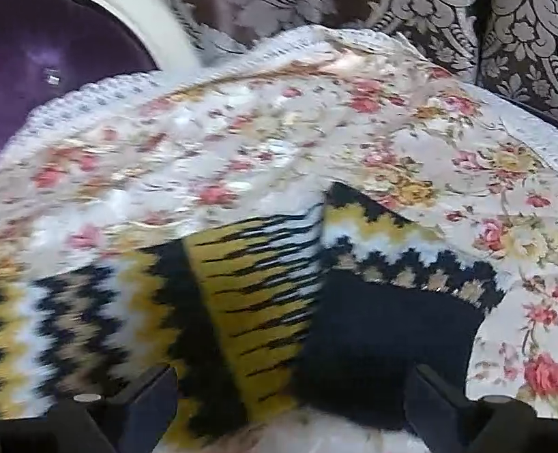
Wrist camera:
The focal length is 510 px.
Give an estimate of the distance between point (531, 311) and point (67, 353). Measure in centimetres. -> My estimate is 20 centimetres.
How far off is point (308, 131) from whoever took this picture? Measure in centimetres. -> Estimated at 34 centimetres.
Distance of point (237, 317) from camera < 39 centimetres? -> yes
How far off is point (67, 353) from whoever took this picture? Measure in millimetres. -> Close to 202 millimetres.
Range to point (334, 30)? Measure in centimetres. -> Its depth is about 45 centimetres.
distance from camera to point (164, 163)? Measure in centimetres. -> It's 32 centimetres away.
